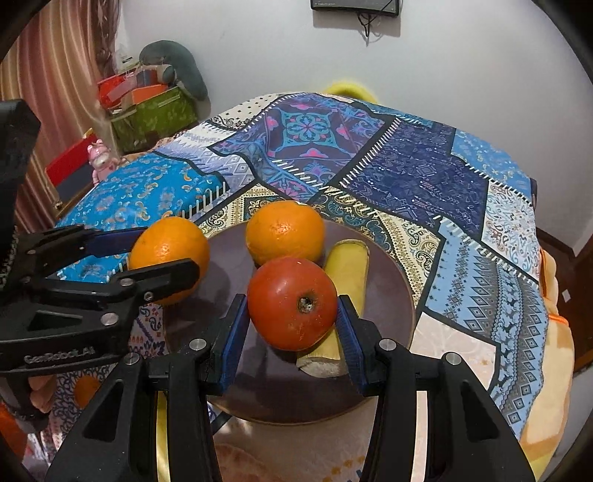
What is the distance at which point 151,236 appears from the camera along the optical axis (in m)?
0.127

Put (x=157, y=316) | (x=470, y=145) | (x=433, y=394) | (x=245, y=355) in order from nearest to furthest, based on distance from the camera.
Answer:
(x=433, y=394) → (x=245, y=355) → (x=157, y=316) → (x=470, y=145)

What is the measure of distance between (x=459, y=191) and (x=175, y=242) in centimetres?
35.3

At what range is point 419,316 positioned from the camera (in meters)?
0.169

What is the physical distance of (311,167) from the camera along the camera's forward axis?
1.008 feet

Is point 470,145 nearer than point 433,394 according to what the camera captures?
No

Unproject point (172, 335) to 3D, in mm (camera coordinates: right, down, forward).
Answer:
(-83, 64, 138)

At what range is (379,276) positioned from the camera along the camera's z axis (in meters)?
0.181

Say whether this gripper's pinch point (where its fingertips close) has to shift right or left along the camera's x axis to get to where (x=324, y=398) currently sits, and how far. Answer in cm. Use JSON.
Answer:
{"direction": "right", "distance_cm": 2.0}

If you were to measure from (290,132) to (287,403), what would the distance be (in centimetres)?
35.5

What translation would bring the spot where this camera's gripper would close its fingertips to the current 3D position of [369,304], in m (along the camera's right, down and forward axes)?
(0.061, 0.010, 0.038)

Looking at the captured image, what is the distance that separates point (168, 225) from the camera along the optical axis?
0.439 feet

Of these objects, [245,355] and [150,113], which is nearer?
[245,355]

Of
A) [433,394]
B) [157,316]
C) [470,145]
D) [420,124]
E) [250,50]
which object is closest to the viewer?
[433,394]

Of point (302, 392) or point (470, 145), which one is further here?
point (470, 145)

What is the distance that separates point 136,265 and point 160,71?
1496 mm

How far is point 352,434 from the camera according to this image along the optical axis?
109 millimetres

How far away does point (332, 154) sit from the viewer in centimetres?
32.6

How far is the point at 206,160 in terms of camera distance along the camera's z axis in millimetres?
300

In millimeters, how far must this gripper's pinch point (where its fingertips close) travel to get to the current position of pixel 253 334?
50

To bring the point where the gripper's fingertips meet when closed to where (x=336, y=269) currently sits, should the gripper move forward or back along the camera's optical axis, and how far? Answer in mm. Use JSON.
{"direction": "forward", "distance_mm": 35}

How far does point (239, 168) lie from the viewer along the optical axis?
27.1 cm

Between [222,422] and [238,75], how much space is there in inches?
57.64

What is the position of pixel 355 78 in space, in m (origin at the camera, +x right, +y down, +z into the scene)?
(0.321, -0.823, 0.872)

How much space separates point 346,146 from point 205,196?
0.230m

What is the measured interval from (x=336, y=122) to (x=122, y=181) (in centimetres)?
36.6

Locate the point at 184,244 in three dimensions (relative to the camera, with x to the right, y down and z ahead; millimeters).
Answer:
(-65, -1, 131)
